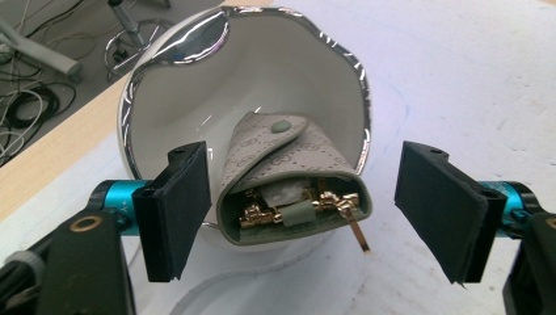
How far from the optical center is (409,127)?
0.768ft

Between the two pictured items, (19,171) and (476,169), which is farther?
(19,171)

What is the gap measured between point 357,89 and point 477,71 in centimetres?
18.0

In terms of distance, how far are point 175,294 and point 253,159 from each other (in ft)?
0.379

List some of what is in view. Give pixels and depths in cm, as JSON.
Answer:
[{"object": "grey-green snap pouch", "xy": [289, 177], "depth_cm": 11.4}]

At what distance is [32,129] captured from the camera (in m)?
1.102

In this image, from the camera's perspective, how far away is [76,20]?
55.58 inches

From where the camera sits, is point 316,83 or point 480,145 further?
point 480,145

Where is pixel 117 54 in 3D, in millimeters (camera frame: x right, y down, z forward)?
(-681, -437, 1197)

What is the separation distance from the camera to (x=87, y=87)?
3.894 feet

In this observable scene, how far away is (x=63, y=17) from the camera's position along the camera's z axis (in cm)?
143.4

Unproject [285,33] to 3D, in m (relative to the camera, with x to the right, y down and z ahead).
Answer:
(0.004, -0.071, 0.163)

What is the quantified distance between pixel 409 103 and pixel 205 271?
0.692 feet

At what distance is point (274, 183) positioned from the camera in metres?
0.114

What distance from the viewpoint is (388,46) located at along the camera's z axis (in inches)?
11.09

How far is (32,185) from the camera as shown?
0.250m

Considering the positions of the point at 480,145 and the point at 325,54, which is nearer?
the point at 325,54

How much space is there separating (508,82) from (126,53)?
1.318 metres
